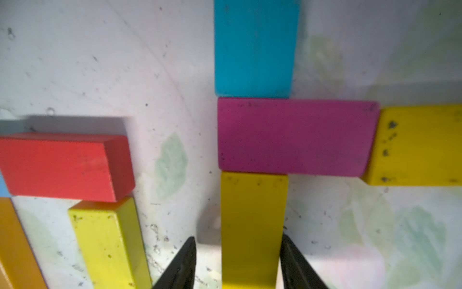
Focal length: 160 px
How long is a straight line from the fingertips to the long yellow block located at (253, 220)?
Measured from the fingertips, the long yellow block located at (253, 220) is 2.9 cm away.
